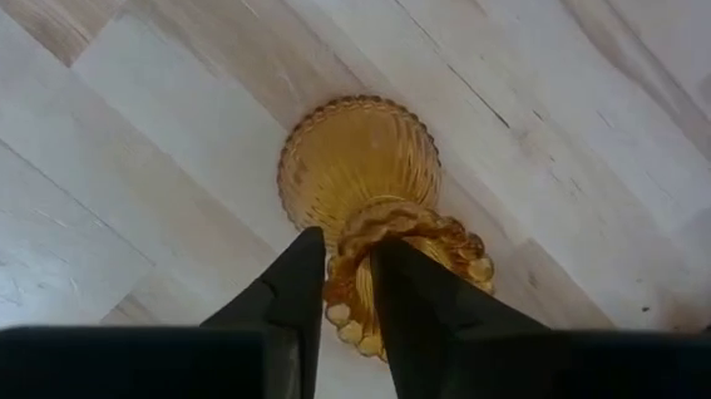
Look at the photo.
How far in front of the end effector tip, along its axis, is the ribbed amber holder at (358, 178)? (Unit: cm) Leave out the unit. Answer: 1.4
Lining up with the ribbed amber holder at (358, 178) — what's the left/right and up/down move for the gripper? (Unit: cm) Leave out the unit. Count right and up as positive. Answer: [0.3, 1.4]
